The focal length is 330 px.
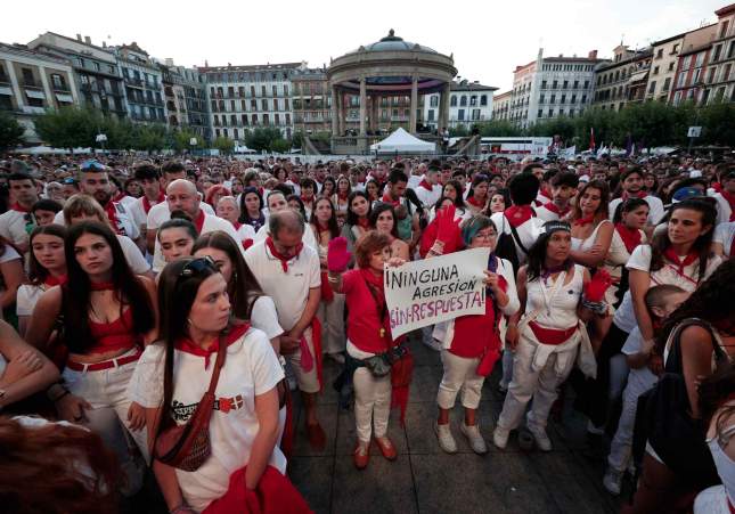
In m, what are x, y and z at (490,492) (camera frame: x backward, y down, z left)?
(-2.54, 1.84, -0.96)

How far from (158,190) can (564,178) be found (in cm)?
644

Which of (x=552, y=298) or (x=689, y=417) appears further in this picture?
(x=552, y=298)

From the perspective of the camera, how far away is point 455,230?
13.4 feet

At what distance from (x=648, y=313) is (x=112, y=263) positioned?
3.75 m

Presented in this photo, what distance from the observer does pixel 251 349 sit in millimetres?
1659

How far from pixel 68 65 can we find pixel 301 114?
36097 millimetres

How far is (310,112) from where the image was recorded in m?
67.9

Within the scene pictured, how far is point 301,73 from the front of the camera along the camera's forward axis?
66.3m

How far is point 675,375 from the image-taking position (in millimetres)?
1604

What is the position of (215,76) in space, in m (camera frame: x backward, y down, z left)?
(-71.25, -39.34, 33.12)

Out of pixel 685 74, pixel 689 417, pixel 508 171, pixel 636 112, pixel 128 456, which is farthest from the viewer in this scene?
pixel 685 74

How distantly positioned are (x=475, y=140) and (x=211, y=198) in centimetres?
2790

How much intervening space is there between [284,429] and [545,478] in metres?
2.15

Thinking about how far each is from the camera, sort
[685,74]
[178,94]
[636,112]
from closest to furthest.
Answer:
[636,112] → [685,74] → [178,94]

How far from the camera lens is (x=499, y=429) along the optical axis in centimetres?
298

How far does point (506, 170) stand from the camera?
13.7m

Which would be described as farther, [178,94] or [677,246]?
[178,94]

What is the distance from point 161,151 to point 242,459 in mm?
52216

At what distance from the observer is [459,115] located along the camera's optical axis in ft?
241

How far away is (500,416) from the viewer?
9.85 feet

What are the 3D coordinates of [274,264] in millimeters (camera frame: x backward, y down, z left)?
(-2869, 70, 822)

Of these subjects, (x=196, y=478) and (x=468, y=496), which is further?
(x=468, y=496)
